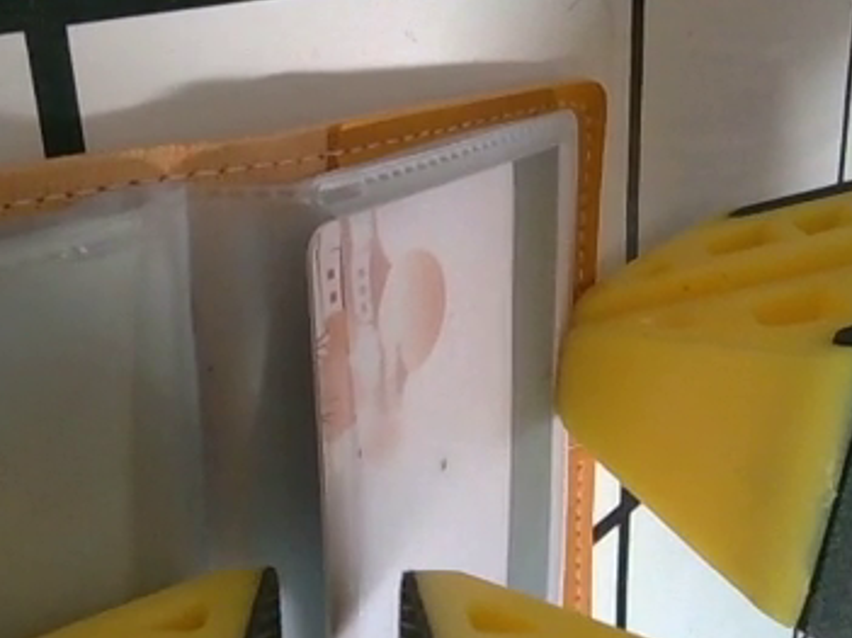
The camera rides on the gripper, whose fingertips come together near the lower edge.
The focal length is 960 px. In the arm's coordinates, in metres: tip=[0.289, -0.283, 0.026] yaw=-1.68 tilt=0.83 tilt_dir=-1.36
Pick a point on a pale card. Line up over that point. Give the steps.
Pale card: pixel (438, 408)
Where the gripper would land: (321, 604)
Offset right in the picture ≈ 0.023 m
Offset up in the picture ≈ 0.014 m
Picture right, in the arm's axes = (cos(yaw), sin(yaw)) = (cos(-1.68), sin(-1.68)) = (-0.109, -0.994)
Picture up, in the arm's axes = (-sin(yaw), cos(yaw)) = (0.994, -0.109)
Move = offset right × picture right + offset up × picture up = 0.023 × (-0.109, -0.994) + 0.014 × (0.994, -0.109) = (0.011, -0.024) m
New position = tip + move = (0.289, -0.283) + (0.011, -0.024) = (0.300, -0.307) m
Length of the move = √(0.011² + (-0.024)²) = 0.026 m
Lined up before moving (within 0.02 m)? 0.026 ≥ 0.02, so no
